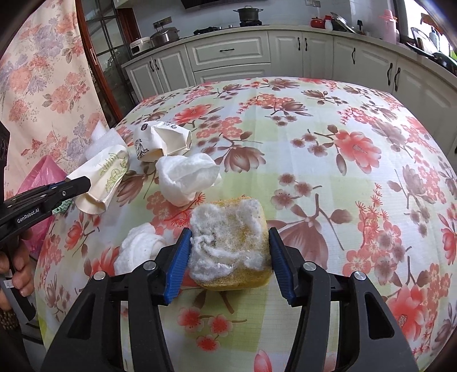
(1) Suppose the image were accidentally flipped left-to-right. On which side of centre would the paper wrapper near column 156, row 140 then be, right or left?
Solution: right
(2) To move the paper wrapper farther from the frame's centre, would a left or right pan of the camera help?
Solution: right
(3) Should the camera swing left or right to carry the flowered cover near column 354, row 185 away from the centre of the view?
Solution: left
